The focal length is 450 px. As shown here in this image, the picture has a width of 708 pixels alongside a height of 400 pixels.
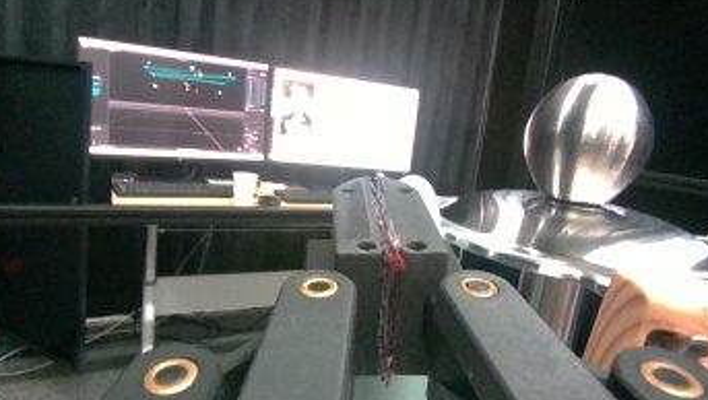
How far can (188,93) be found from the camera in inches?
56.21

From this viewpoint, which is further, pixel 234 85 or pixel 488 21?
pixel 488 21

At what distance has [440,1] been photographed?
7.432 feet

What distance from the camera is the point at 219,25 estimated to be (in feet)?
5.960

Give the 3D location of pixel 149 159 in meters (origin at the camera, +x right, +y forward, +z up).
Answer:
(-0.662, 1.416, 0.130)

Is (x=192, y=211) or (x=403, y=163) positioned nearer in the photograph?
(x=192, y=211)

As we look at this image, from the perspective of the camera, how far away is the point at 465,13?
2.346 meters

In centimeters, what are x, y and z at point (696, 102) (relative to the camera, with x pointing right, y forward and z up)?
(83.5, 113.3, 23.9)

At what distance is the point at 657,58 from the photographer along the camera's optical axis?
1.207 m

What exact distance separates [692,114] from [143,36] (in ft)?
5.894

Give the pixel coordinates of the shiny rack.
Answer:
[595,234]

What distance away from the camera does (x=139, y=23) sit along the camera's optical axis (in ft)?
5.527

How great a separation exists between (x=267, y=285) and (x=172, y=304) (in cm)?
34.9

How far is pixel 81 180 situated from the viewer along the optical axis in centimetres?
131.7

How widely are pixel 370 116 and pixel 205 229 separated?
842 mm

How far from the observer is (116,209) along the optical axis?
0.933 m

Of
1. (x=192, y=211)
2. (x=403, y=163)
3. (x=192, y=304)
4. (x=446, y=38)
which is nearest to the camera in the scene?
(x=192, y=211)

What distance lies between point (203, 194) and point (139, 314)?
0.886m

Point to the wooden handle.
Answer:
(655, 320)
